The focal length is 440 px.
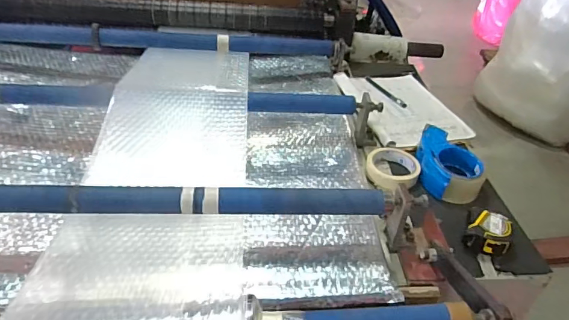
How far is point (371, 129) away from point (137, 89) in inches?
17.59

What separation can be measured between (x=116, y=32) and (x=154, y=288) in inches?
25.20

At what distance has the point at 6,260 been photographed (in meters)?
0.598

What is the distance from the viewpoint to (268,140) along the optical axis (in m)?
0.844

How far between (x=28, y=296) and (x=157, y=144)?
11.21 inches

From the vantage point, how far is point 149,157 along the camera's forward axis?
667 millimetres

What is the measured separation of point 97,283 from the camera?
55.6 cm

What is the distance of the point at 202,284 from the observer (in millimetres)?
586

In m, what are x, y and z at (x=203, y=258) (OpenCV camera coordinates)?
(-0.113, 0.137, 0.619)

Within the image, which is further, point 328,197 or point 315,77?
point 315,77

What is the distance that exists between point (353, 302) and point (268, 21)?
0.777 meters

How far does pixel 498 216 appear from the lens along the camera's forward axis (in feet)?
2.188

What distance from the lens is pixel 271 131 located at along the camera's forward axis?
0.870m

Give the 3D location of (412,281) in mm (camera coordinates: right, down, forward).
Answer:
(179, 171, 611)

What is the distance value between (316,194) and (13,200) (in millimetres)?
375

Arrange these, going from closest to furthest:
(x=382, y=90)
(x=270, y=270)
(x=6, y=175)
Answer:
(x=270, y=270), (x=6, y=175), (x=382, y=90)

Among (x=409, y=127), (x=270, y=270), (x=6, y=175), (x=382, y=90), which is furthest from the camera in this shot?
(x=382, y=90)

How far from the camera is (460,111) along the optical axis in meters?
2.608

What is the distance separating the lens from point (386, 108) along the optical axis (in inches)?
38.02

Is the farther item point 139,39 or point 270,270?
point 139,39

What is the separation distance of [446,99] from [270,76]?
6.480 feet

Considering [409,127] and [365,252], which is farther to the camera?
[409,127]

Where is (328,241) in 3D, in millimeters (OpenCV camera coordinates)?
(64, 119, 639)
